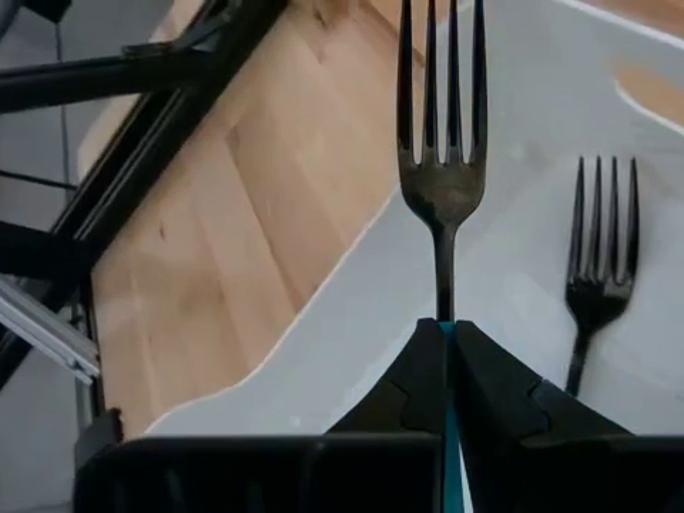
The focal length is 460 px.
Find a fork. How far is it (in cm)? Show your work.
Location: (599, 285)
Edge pixels: (567, 274), (633, 280)
Apparent span = √((633 - 567)² + (280 - 274)²) = 66 px
Actual span ≈ 2.2 cm
Depth = focal length · actual span / apparent span = 460 · 2.2 / 66 = 15.3 cm
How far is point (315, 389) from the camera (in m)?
0.197
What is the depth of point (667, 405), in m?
0.142
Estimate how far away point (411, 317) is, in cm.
20.1
